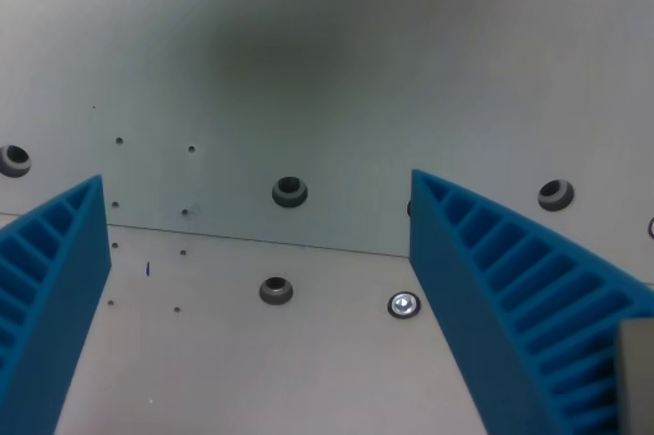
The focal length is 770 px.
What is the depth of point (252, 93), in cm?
29.2
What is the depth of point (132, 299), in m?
0.330
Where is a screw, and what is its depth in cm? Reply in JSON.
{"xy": [403, 304], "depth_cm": 33.4}
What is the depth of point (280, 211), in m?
0.314
